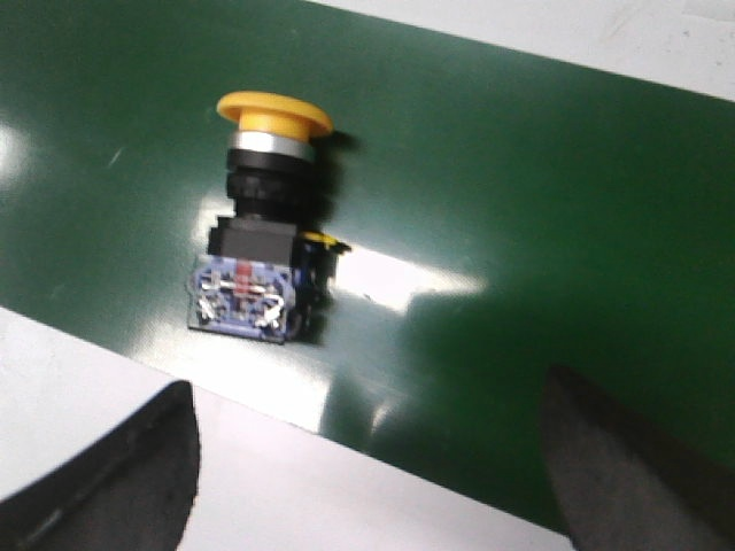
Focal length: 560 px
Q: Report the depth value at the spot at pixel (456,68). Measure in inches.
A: Around 8.0 in.
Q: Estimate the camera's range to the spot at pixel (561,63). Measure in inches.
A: Around 7.8 in.
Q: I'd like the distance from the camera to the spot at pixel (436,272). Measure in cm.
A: Around 19.9 cm.
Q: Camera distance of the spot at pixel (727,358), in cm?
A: Around 18.1 cm.
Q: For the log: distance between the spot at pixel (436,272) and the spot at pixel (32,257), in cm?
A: Around 16.0 cm.
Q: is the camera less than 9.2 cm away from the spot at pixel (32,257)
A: No.
